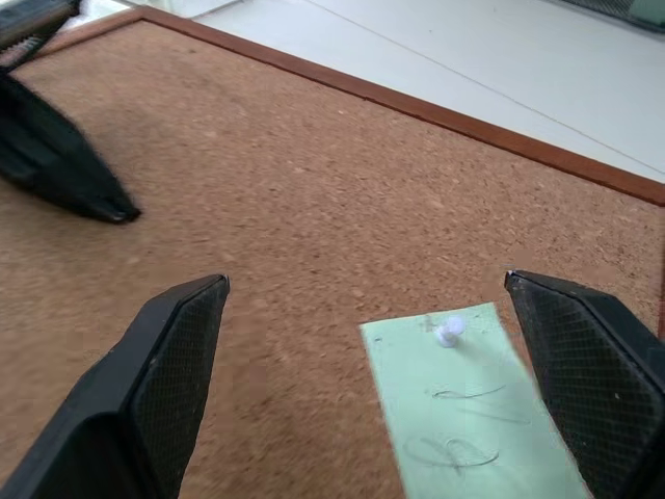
Give me the range from the camera to pixel (503, 165). Measure in inches.
8.4 inches
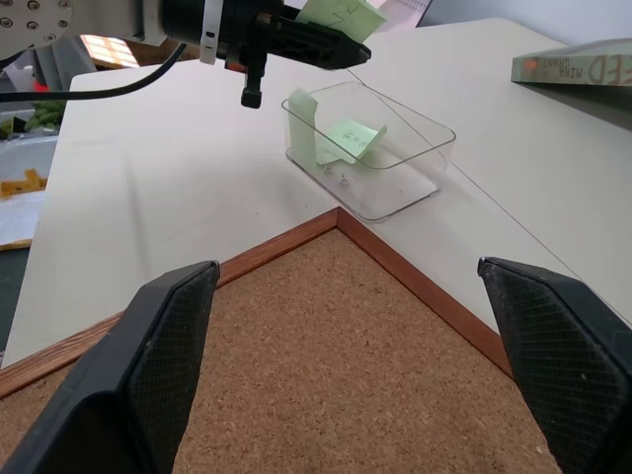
Give me the range from the camera to pixel (399, 282). Measure in inches.
10.6 inches
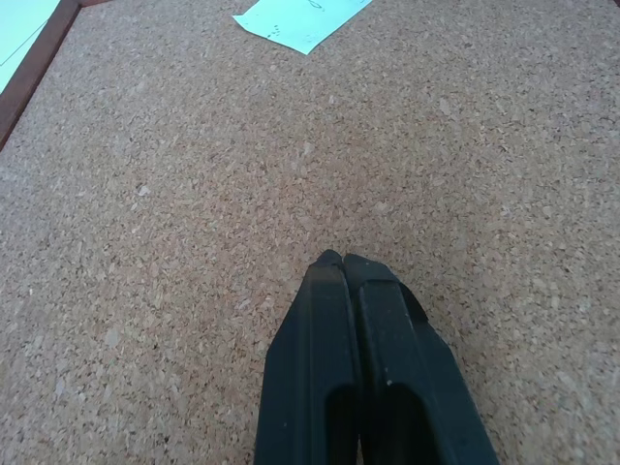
Give me the range from the camera to pixel (308, 162). Measure in inches.
5.1 inches
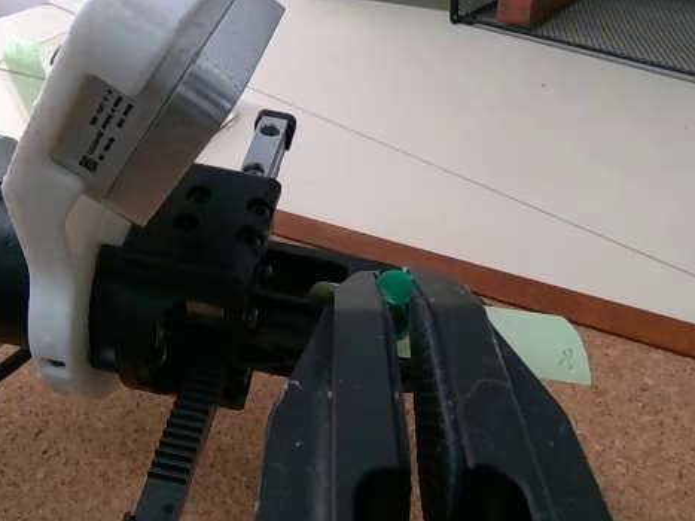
Give me the range from the camera to pixel (143, 231). Measure in inches.
5.2 inches
